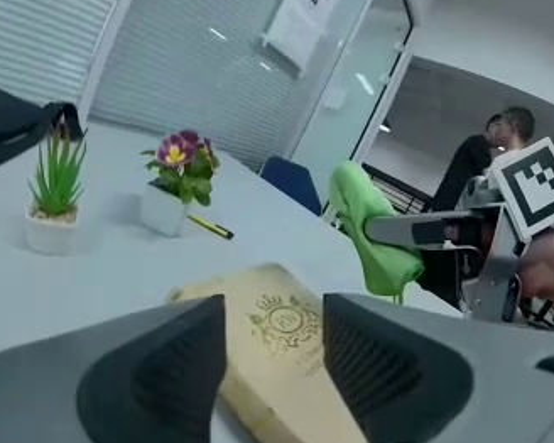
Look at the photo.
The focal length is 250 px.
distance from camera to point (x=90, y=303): 20.6 centimeters
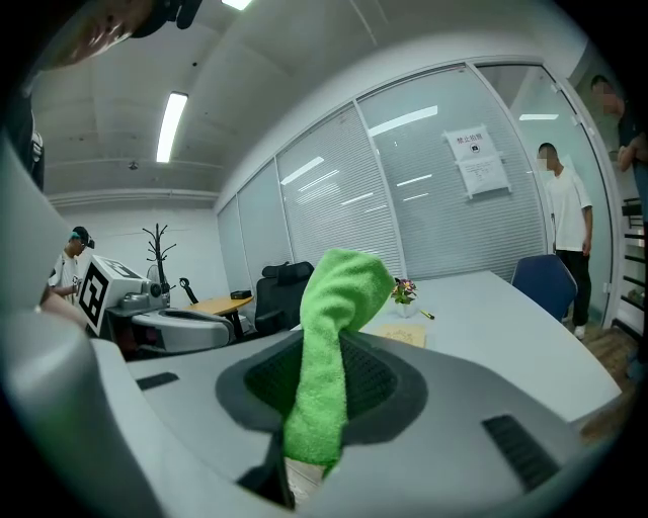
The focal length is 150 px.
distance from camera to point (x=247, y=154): 195.8 centimeters
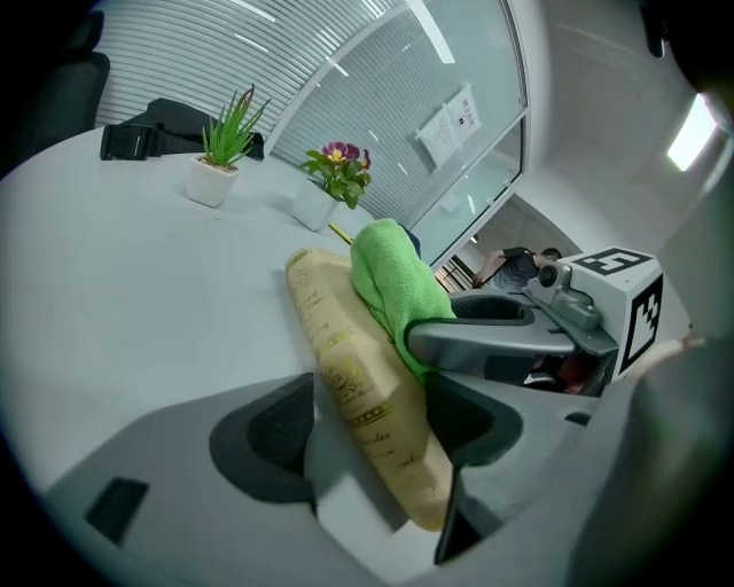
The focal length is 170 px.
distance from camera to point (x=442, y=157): 86.5 centimeters
